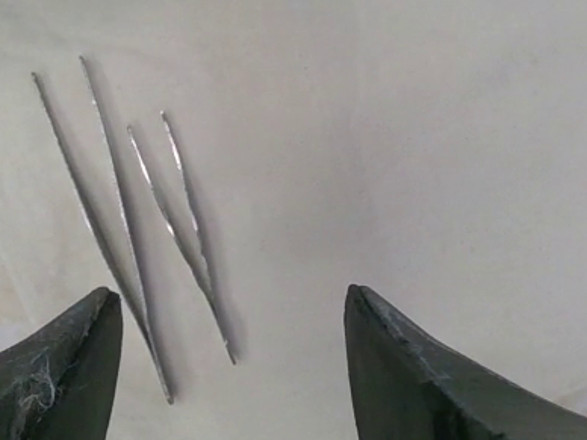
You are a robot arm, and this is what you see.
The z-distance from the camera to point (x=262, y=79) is 25.3 centimeters.
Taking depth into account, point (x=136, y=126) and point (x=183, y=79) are 2.6 centimeters apart.
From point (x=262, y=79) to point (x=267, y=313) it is 9.3 centimeters.
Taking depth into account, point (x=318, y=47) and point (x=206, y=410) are 15.2 centimeters apart.
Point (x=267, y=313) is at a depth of 26.4 centimeters.
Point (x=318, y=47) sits 25.3 centimeters from the camera.
